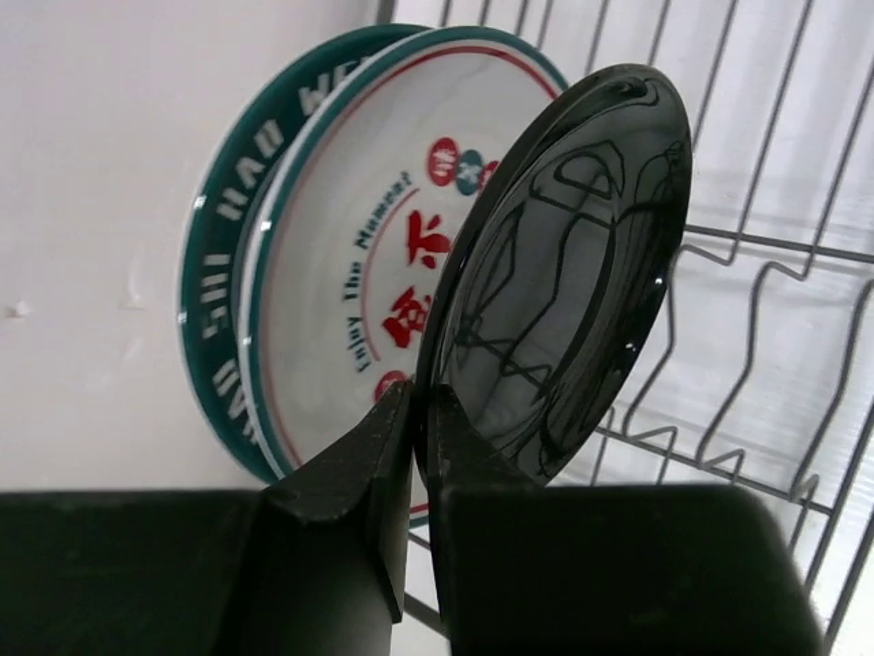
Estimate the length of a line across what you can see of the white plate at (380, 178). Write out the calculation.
Physical size: about 15.1 cm
Edge pixels: (258, 430), (476, 27)
Size in the image = sqrt((476 - 258)^2 + (430 - 27)^2) = 458 px
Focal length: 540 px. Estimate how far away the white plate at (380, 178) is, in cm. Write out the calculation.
Depth = focal length * physical size / size in the image = 540 * 15.1 / 458 = 17.8 cm
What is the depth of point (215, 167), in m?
0.160
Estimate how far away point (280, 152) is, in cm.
17.6
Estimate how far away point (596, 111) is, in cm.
15.0
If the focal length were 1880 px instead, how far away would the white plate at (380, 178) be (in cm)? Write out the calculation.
Depth = focal length * physical size / size in the image = 1880 * 15.1 / 458 = 62.0 cm
